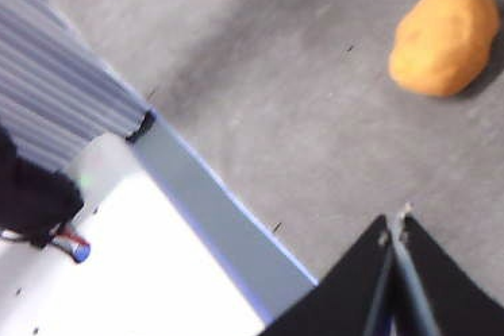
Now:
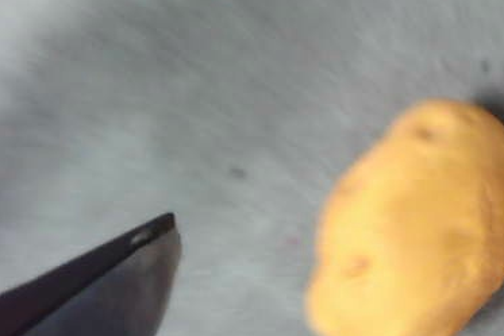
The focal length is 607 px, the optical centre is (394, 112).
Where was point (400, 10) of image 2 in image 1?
out of view
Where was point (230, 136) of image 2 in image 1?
[345, 32]
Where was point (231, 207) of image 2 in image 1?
[344, 63]
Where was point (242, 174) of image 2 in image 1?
[351, 48]
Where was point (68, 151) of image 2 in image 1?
[251, 50]
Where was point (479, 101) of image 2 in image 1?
[479, 0]
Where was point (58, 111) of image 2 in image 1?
[246, 31]
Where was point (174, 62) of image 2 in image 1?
[315, 1]
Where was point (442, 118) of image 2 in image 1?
out of view
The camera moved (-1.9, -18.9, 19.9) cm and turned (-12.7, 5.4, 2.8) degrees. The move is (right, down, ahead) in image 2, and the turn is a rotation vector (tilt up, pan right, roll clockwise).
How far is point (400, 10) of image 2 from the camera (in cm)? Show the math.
In image 1: out of view, so can't triangulate
Depth by eye ≈ 27.3 cm
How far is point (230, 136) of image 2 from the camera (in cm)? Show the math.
In image 1: (345, 32)
Lens distortion: small
Corrected for the turn = (345, 32) rotated by (12.7, -5.4, -2.8) degrees = (275, -109)
Disparity in y = -109 - 136 = -245 px
Pixels from centre = -109 - 112 = -221 px
Depth = (focal length * move down - pixels from centre * move ahead) / disparity = (607 * (-18.9) - (-221) * 19.9) / (-245) = (-11472.3 - (-4397.9)) / (-245) = -7074.4 / (-245) = 28.9 cm
